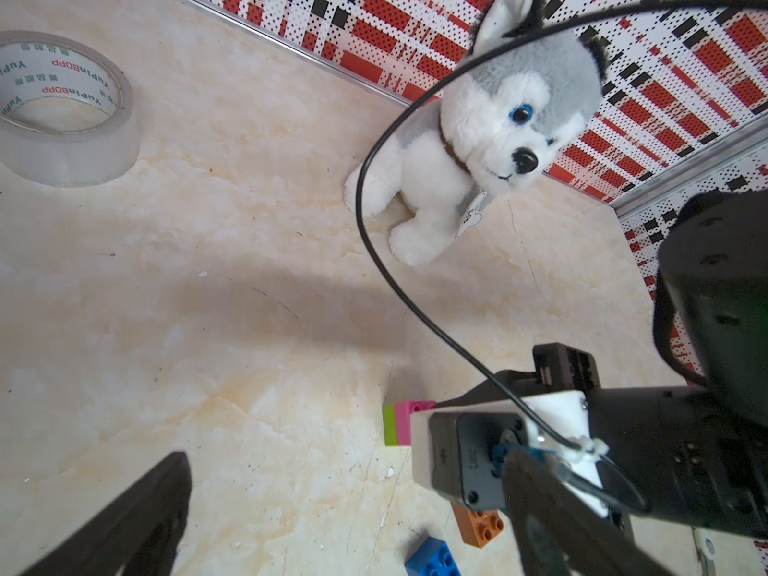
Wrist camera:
Relative to the gripper's fingertips, the husky plush located at column 476, row 145 is positioned 105 millimetres right, 64 millimetres up and 216 millimetres forward.
The off-center distance of the orange brick located at column 479, row 524 from the gripper centerline is 113 millimetres right.
Moving straight along its axis, the tool tip reaches the level of the orange brick located at column 479, row 524 after 95 millimetres.
